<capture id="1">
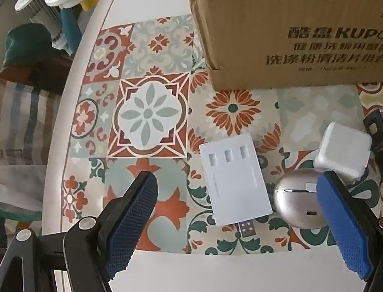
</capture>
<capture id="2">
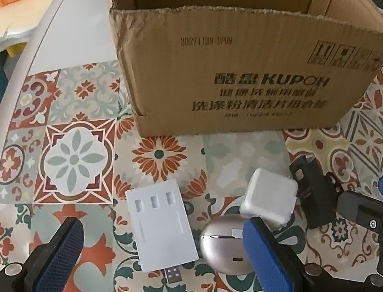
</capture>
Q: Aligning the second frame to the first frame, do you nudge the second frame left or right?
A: Right.
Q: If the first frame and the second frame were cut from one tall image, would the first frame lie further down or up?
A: Down.
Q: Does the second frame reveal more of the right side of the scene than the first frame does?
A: Yes.
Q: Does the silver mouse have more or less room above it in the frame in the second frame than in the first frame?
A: More.
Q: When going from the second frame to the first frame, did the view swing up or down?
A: Down.
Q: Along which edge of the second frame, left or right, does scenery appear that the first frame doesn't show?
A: Right.
